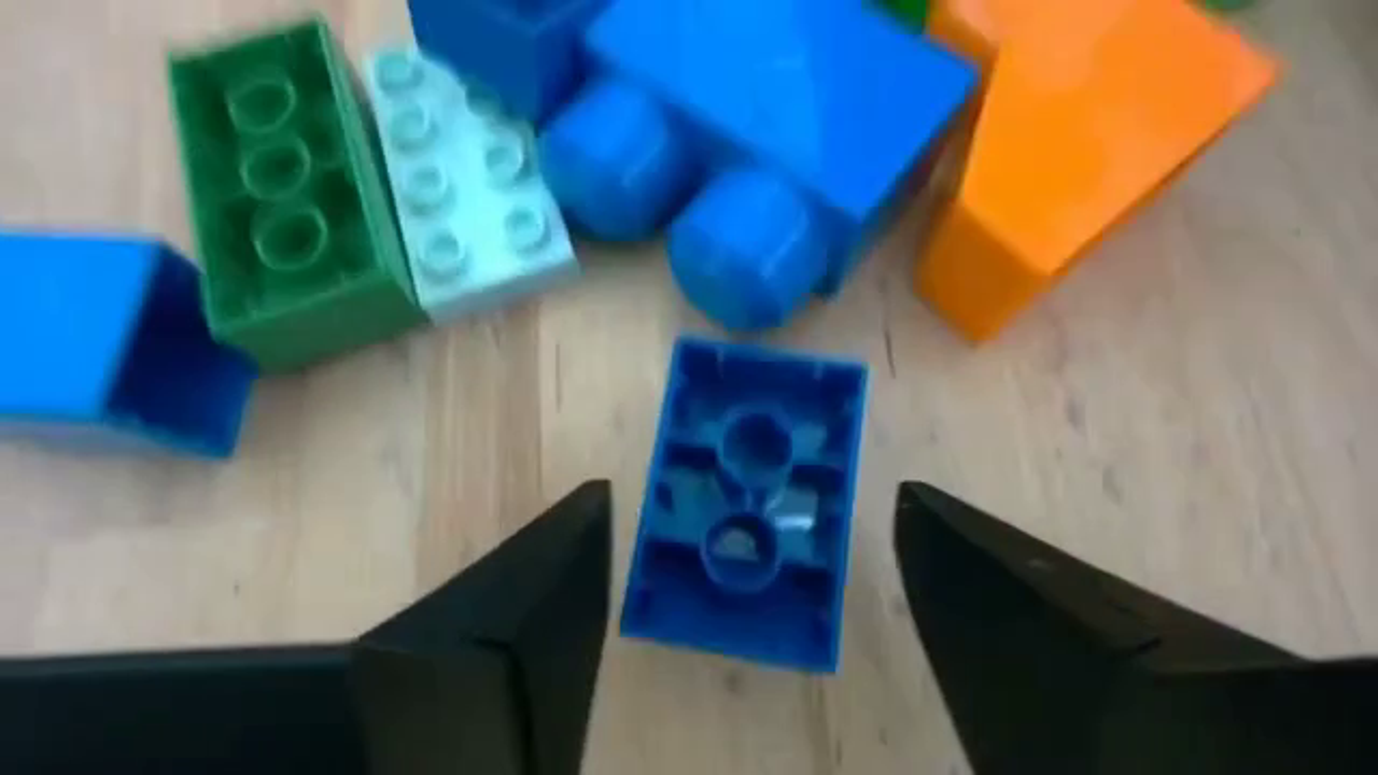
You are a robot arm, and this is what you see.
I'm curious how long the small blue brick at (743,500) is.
4.3 centimeters
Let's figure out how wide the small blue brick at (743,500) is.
3.0 centimeters
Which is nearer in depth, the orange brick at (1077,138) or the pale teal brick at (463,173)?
the orange brick
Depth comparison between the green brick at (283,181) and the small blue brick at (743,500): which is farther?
the green brick
